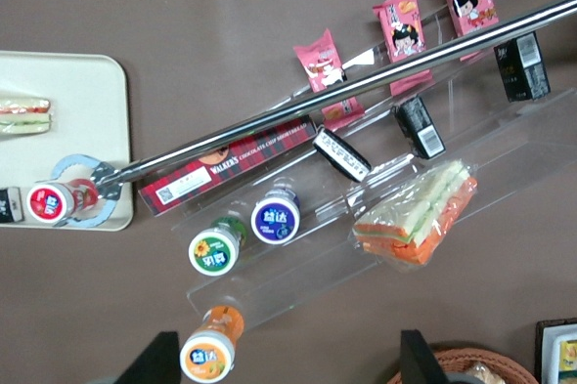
- What is the lateral distance, with direction, from the gripper tips to the wrapped triangular sandwich near (417,219)? (in cm)
= 10.2 to the right
- in gripper-cam coordinates, is the long red biscuit box near (229,166) an up move or a down move?
= up
- Does reaching the long red biscuit box near (229,166) mean moving the hand left or right?
= left
